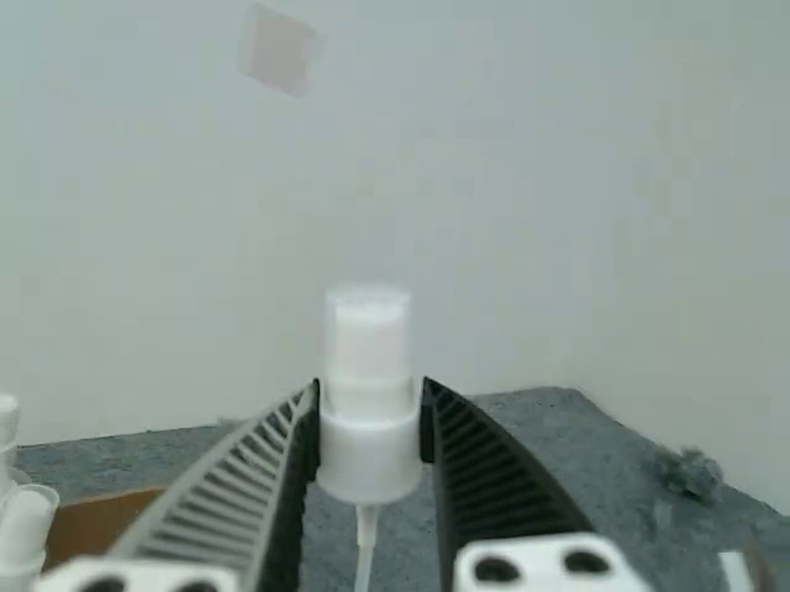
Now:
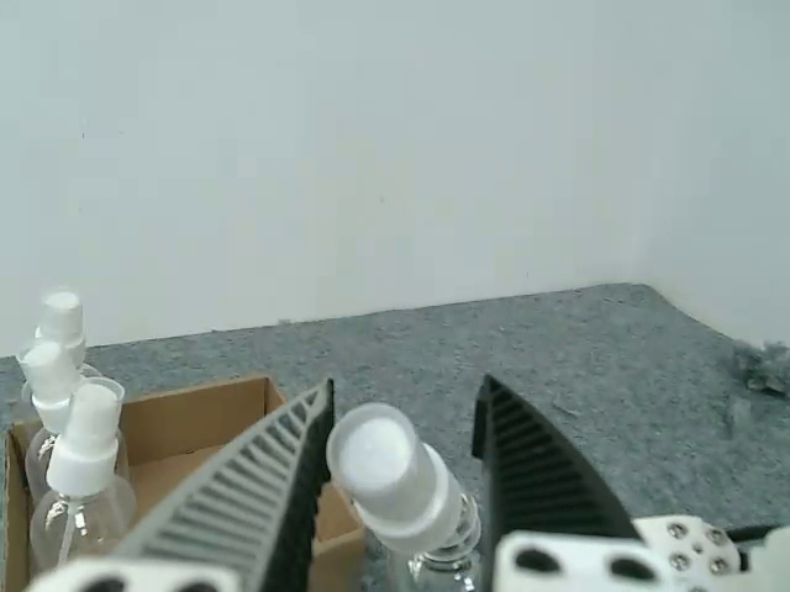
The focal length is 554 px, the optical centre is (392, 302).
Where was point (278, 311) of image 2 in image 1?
[217, 409]
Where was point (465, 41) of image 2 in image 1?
[406, 168]
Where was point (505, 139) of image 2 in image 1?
[442, 253]
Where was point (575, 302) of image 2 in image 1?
[509, 405]
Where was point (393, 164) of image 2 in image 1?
[338, 271]
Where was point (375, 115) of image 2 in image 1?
[323, 227]
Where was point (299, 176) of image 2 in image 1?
[247, 280]
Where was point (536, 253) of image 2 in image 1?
[472, 357]
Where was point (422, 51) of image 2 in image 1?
[367, 174]
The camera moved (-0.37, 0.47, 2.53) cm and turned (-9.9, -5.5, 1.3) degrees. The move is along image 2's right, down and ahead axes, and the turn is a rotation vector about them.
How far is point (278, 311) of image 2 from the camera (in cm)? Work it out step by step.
In image 1: (217, 409)
Lens distortion: small
Corrected for the turn = (217, 409) rotated by (9.9, 5.5, -1.3) degrees = (278, 314)
Disparity in y = 314 - 311 = 3 px, too small to triangulate
Depth by eye ≈ 60.7 cm
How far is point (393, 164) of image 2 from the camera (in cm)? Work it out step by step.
In image 1: (338, 271)
Lens distortion: small
Corrected for the turn = (338, 271) rotated by (9.9, 5.5, -1.3) degrees = (389, 174)
Disparity in y = 174 - 164 = 10 px
Pixels from centre = 174 - 302 = -128 px
Depth = (focal length * move down - pixels from centre * move ahead) / disparity = (554 * 0.47 - (-128) * 2.53) / 10 = (260.38 - (-323.84)) / 10 = 584.22 / 10 = 58.4 cm
